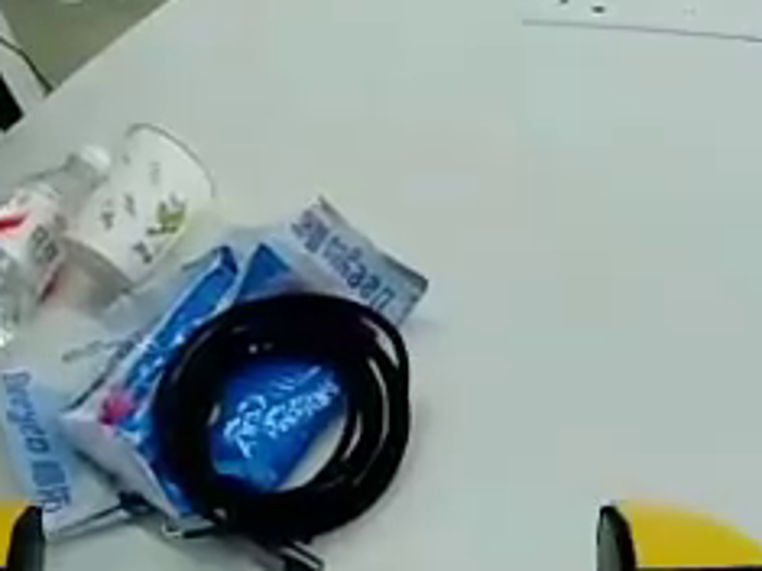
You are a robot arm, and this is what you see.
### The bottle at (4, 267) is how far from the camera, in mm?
379 mm.

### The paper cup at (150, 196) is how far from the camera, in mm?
373 mm.

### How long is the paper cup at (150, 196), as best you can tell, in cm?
8.6 cm.

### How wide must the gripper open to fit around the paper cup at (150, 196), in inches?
2.1 in.

